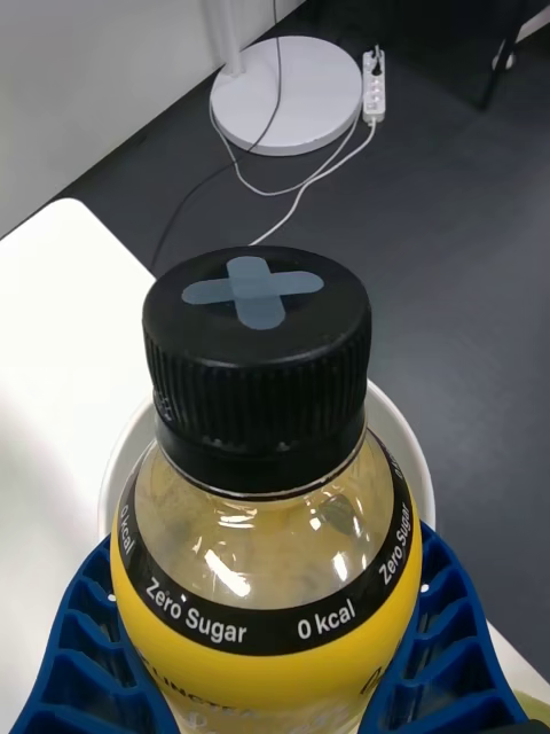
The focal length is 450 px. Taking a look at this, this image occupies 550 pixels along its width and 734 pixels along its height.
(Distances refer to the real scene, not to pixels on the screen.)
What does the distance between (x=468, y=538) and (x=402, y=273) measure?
0.77m

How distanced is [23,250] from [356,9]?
1927 millimetres

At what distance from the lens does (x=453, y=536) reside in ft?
3.65

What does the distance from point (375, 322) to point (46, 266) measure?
941 millimetres

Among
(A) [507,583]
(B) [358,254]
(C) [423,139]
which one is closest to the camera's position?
(A) [507,583]

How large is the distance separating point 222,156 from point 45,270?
3.949 feet

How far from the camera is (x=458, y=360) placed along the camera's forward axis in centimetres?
126.8

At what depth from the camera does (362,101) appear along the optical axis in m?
1.64

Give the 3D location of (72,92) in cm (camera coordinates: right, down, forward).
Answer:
(-64.2, -90.6, 144.7)

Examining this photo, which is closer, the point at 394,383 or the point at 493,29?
the point at 394,383

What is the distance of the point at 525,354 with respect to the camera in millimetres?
1249

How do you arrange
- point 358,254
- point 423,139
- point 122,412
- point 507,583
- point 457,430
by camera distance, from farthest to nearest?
point 423,139 > point 358,254 > point 457,430 > point 507,583 > point 122,412

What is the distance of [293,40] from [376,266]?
1069mm

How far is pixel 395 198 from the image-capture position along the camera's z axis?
149.0cm

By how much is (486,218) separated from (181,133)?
1149 mm

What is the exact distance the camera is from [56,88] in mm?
1404

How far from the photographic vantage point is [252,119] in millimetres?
1638

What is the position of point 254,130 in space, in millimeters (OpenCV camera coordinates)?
(-55, -870, 1618)

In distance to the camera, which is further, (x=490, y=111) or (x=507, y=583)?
(x=490, y=111)

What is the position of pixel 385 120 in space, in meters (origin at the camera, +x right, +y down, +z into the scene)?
(0.418, -0.906, 1.619)

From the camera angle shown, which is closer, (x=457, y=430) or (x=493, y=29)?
(x=457, y=430)

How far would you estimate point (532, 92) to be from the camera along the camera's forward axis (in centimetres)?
158.5

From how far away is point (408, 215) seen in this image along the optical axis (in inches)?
57.55
